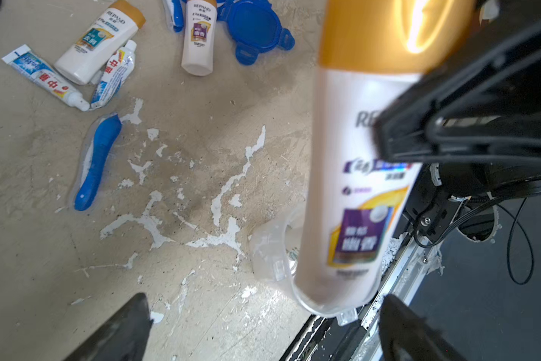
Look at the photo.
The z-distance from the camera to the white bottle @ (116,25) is 0.31m.
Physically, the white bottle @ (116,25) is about 0.12m in length.
